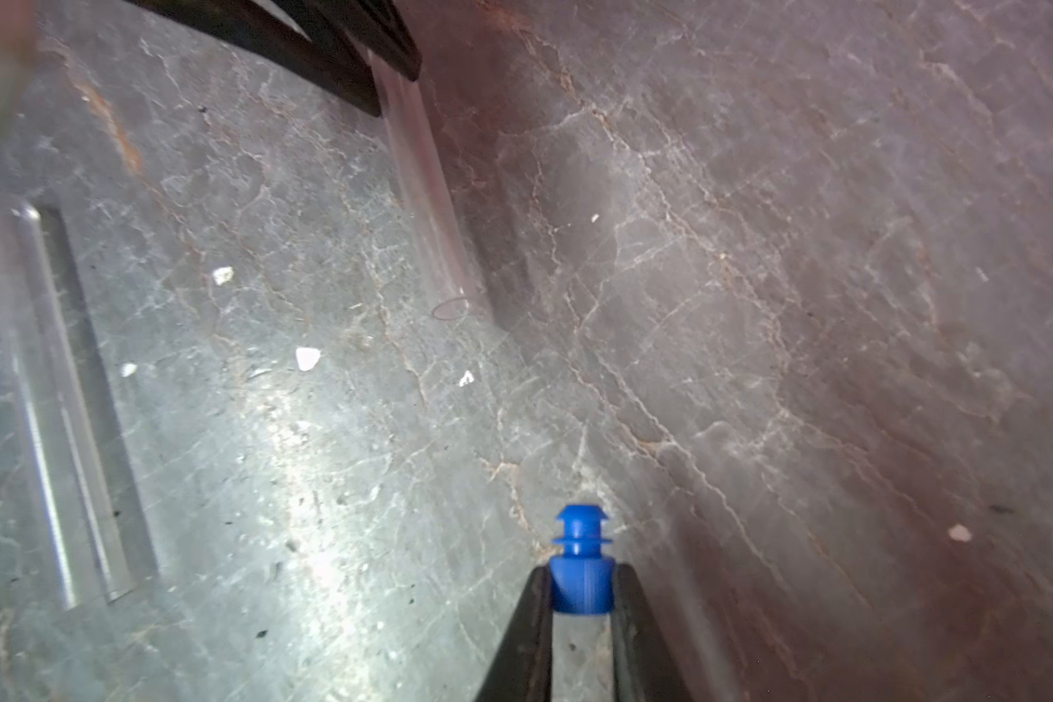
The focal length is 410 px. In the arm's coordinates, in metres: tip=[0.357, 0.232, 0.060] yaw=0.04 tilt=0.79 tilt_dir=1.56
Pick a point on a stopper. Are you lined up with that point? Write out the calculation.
Stopper: at (580, 552)
Spot straight below the gripper: (579, 596)
Error right in the image: about -0.001 m
Error up in the image: about 0.010 m
Image right, in the arm's axes = (cos(yaw), sin(yaw)) = (cos(0.04), sin(0.04)) = (0.999, 0.040)
Image up, in the arm's axes = (-sin(yaw), cos(yaw)) = (-0.040, 0.999)
Move = error right * image right + error up * image up = -0.001 * (0.999, 0.040) + 0.010 * (-0.040, 0.999) = (-0.001, 0.010) m
New position = tip + move = (0.357, 0.232) + (-0.001, 0.010) = (0.356, 0.242) m
Length of the move = sqrt((-0.001)^2 + 0.010^2) = 0.010 m
Lined up (within 0.02 m)? 0.010 < 0.02, so yes
